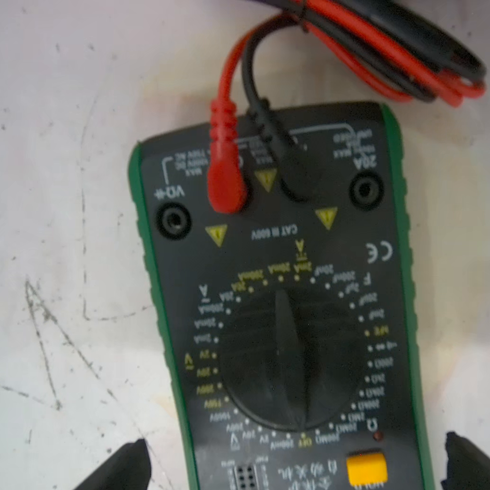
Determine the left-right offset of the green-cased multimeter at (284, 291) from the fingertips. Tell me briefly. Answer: Roughly 0.3 centimetres to the left for the green-cased multimeter at (284, 291).
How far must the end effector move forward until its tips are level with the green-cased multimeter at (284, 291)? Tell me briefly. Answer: Around 1.9 centimetres forward.
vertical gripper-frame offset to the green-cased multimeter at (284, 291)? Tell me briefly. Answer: 4.3 centimetres up.
